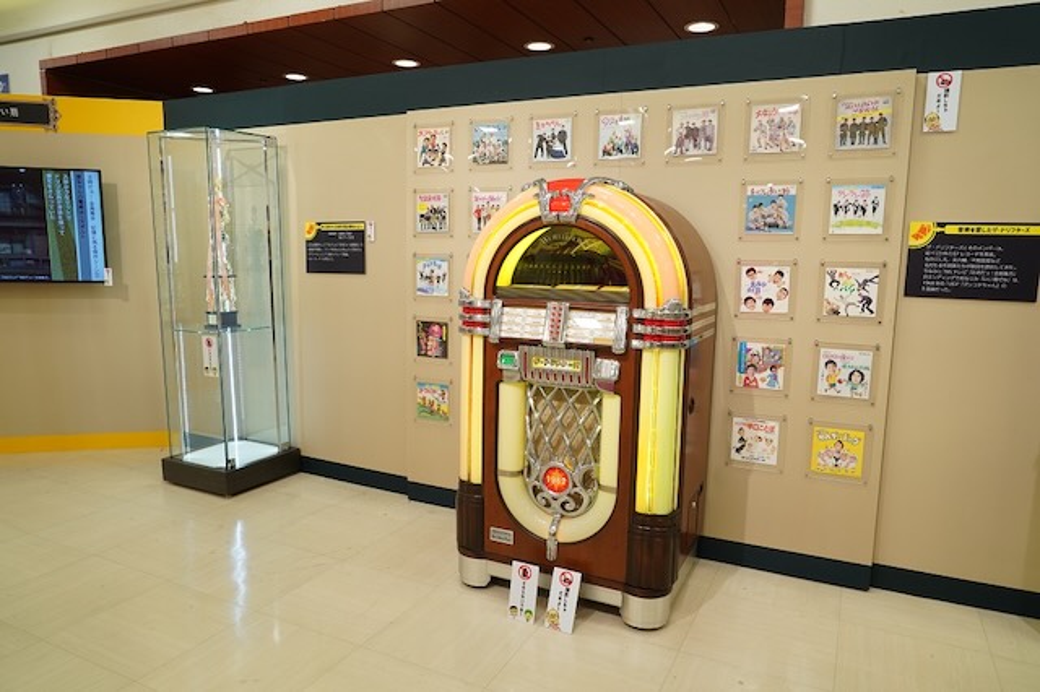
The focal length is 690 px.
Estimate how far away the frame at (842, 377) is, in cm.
265.7
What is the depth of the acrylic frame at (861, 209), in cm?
257.4
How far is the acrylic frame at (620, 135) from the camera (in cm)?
287.4
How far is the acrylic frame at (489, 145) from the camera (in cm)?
317.6
